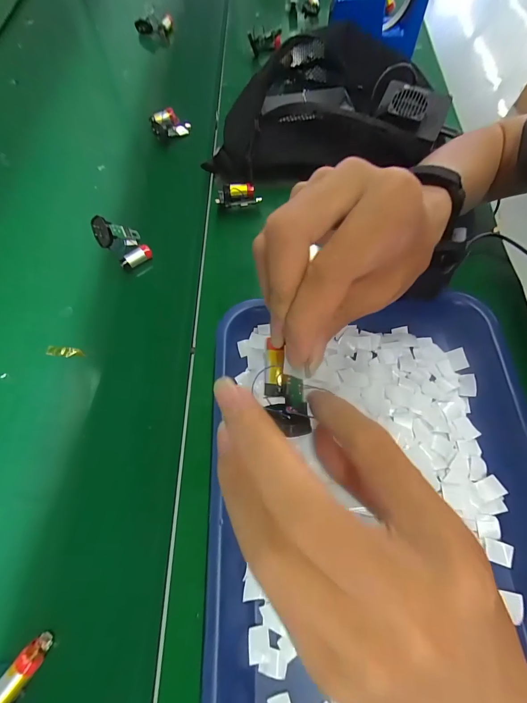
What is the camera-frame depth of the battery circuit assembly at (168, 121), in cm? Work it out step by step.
Edge pixels: (150, 124), (191, 124)
Real size across the view: about 5.7 cm
Size in pixels = 191 - 150 = 41 px
Focal length: about 310 px
Distance from the camera = focal length * real size / size in pixels = 310 * 5.7 / 41 = 43.1 cm
